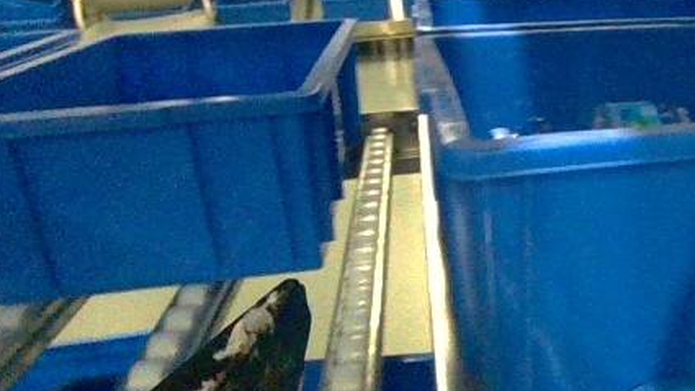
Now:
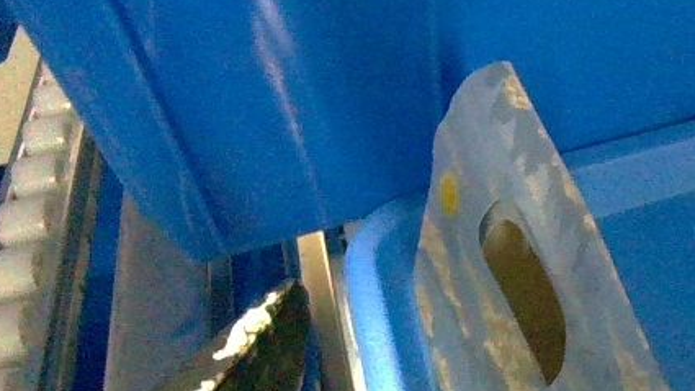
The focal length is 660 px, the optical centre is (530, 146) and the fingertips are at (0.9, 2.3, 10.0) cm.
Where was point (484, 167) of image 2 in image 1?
out of view
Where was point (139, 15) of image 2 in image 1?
[543, 215]
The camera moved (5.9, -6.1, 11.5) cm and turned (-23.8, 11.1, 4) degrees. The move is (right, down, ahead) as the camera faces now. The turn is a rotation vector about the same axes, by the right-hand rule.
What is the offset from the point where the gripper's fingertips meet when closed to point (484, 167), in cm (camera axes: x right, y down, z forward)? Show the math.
In image 1: out of view, so can't triangulate
Depth by eye: about 16.5 cm
Right of the camera = (x - centre x) * depth / focal length = (484 - 530) * 16.5 / 660 = -1.1 cm
Down from the camera = (y - centre y) * depth / focal length = (167 - 146) * 16.5 / 660 = 0.5 cm
Offset = (right, down, depth) - fingertips = (-1.1, 0.5, 16.5) - (0.9, 2.3, 10.0) = (-2.0, -1.8, 6.5) cm
Between the fingers? no
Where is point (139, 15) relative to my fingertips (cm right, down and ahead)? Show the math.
In image 1: (543, 215)
Lens distortion: small
Without the rotation = (543, 215) rotated by (23.8, -11.1, -4) degrees = (405, -64)
Parallax in x = 405 - 139 = 266 px
Pixels from centre = 405 - 530 = -125 px
Depth = (focal length * move right - pixels from centre * move ahead) / parallax = (660 * 5.9 - (-125) * 11.5) / 266 = (3894 - (-1437.5)) / 266 = 5331.5 / 266 = 20.0 cm
Right of the camera: about -12.0 cm
Down from the camera: about -4.0 cm
Offset = (right, down, depth) - fingertips = (-12.0, -4.0, 20.0) - (0.9, 2.3, 10.0) = (-12.9, -6.3, 10.0) cm
Between the fingers? no
